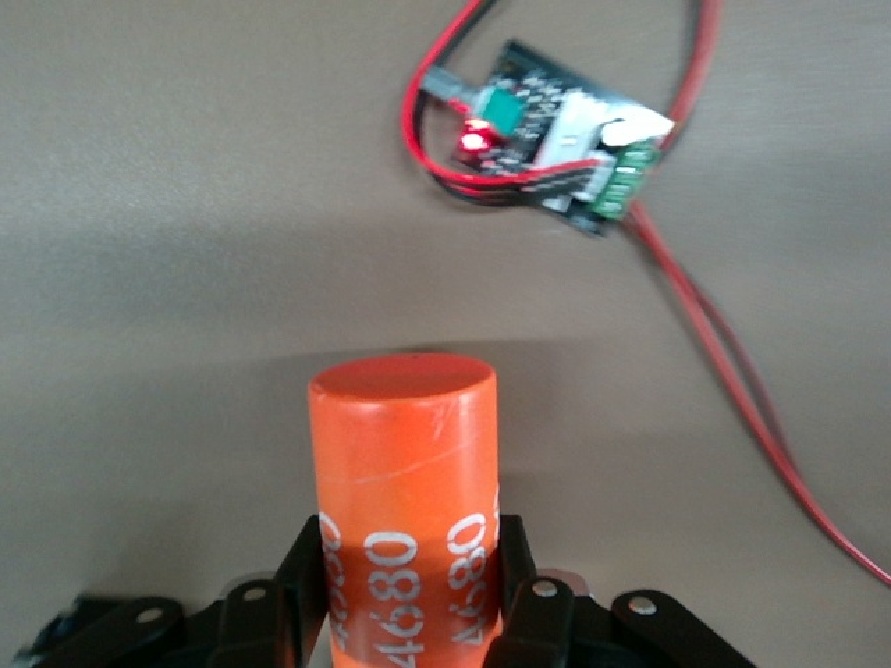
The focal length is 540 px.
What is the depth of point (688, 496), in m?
0.180
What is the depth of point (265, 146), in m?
0.154
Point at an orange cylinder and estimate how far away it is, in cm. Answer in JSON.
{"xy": [404, 423], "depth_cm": 11.0}
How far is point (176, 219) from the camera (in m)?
0.160
